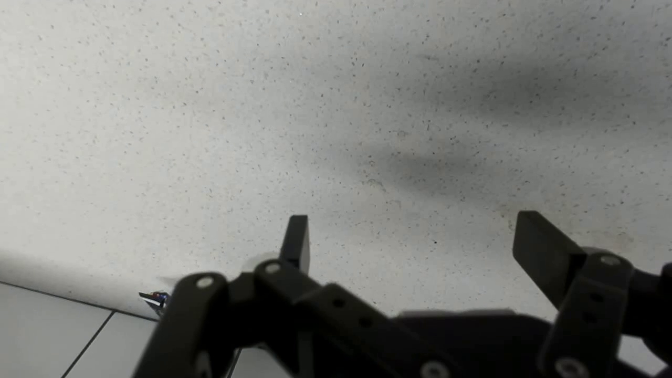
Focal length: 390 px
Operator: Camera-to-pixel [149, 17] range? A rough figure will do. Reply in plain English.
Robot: It's roughly 0.33 metres from the lens.
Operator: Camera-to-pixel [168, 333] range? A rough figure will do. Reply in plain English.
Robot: Roughly 0.09 metres from the viewpoint.
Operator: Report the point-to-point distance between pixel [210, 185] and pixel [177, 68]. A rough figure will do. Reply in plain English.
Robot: It comes to 0.13 metres.
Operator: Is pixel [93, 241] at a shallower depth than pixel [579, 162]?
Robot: no
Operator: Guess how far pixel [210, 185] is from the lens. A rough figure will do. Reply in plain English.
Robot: About 0.42 metres from the camera.
